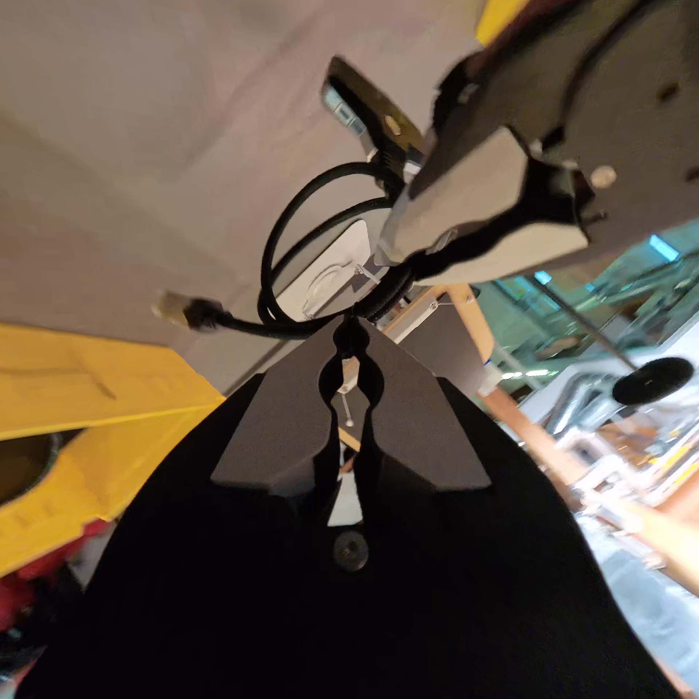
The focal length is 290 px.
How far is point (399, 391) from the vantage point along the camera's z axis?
0.292 feet

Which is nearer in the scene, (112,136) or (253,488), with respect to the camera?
(253,488)

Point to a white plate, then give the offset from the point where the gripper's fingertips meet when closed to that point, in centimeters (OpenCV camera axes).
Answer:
[332, 272], offset (-3.0, -12.0, 36.3)

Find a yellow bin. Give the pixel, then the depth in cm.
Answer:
[94,378], 22.1 cm

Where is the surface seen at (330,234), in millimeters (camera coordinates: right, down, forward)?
(-28, -170, 433)

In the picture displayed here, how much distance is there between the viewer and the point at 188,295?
0.317m

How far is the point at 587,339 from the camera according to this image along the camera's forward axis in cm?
455.9

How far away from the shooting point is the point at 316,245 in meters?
0.432

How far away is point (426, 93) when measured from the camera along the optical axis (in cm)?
34.8

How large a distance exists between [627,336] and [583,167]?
4.625m

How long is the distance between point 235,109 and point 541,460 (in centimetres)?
330.0

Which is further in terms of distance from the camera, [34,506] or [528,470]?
[34,506]

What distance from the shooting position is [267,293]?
0.192m

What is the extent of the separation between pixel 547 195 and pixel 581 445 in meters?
3.952

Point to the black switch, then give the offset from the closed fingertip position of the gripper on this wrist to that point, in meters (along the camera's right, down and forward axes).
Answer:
[372, 109], offset (0.012, -0.116, 0.008)

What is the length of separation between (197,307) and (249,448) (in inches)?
6.10

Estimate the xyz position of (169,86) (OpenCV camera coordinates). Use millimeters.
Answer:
(-106, -155, 174)

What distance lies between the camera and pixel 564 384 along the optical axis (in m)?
3.948

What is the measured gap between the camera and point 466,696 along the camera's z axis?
37 millimetres

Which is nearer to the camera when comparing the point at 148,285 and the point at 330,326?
the point at 330,326
